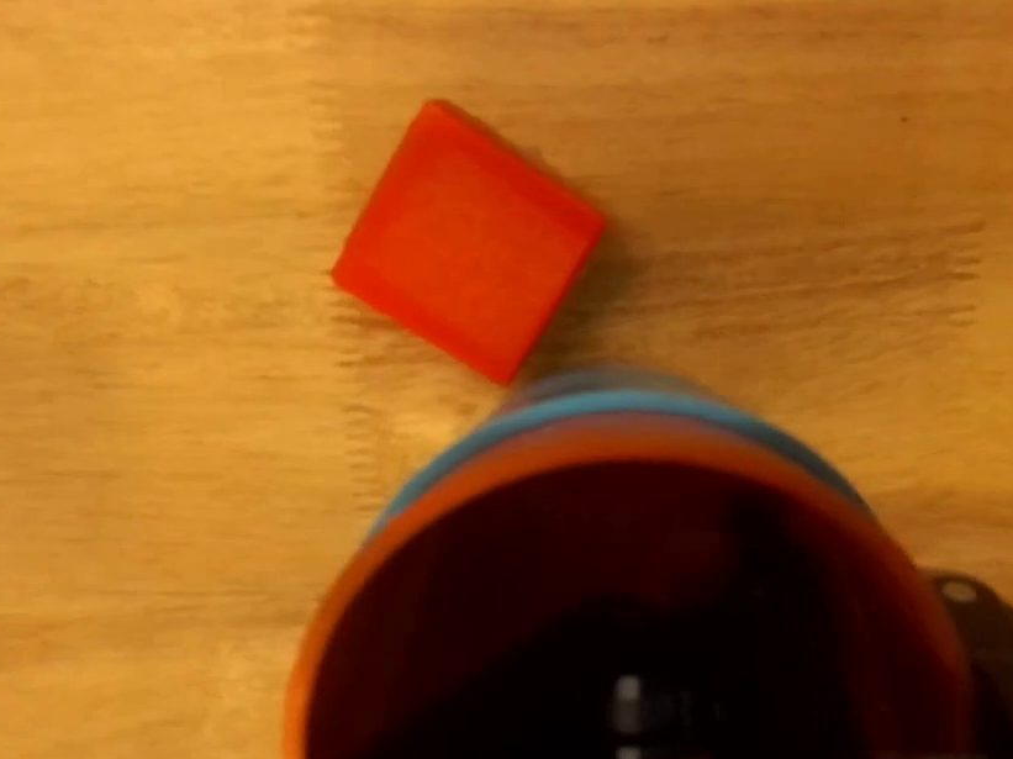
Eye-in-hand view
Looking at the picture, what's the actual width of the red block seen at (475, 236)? Roughly 1.5 in
